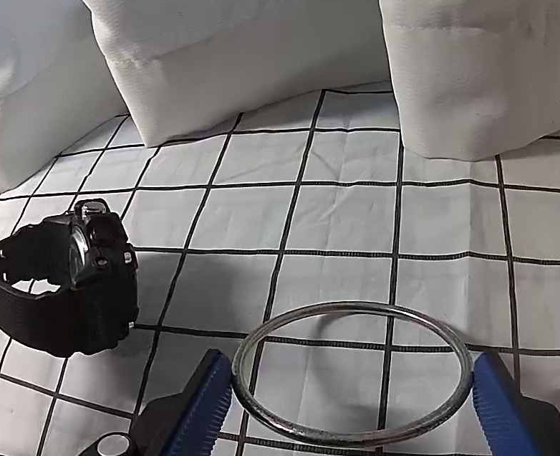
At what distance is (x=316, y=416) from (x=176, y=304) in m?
0.077

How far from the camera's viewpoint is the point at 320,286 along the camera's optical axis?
0.558 feet

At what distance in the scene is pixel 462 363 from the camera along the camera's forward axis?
0.133 meters

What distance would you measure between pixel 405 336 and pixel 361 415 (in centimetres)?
3.2

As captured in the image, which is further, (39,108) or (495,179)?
(39,108)

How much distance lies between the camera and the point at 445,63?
158 mm

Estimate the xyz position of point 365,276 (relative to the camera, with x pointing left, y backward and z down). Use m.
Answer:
(-0.033, -0.167, 0.019)

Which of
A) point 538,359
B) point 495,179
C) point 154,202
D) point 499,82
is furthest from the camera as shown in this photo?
point 154,202

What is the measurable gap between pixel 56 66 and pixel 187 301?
0.188 meters

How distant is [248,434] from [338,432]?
0.031 metres

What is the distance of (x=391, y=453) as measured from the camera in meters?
0.125

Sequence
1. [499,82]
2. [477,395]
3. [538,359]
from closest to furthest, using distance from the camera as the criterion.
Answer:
[477,395] < [538,359] < [499,82]

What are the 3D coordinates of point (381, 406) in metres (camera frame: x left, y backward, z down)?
(-0.032, -0.135, 0.059)

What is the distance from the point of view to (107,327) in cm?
14.6

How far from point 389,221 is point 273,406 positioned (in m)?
0.088

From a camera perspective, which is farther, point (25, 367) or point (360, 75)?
point (360, 75)

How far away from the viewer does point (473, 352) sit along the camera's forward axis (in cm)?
13.7

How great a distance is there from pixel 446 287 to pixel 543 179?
0.075 meters

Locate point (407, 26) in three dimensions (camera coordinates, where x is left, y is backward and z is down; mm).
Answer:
(-47, -154, -79)

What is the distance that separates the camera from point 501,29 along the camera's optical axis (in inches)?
5.58

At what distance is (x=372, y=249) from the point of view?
6.85 inches

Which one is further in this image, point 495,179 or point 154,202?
point 154,202

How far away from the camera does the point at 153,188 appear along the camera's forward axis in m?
0.233
